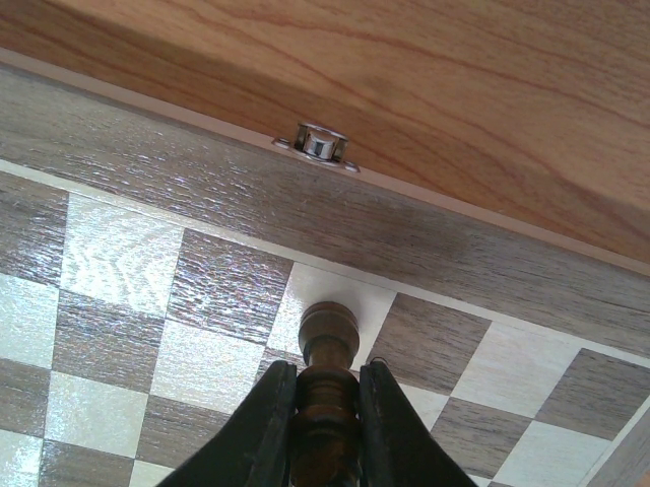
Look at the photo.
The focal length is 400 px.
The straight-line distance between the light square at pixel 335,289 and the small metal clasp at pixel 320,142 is 4 cm.
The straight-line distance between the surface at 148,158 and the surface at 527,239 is 10 cm.
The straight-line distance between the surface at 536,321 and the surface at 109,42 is 15 cm.
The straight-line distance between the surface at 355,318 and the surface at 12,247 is 10 cm.
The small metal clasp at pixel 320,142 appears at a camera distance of 11 cm.
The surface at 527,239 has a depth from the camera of 11 cm.
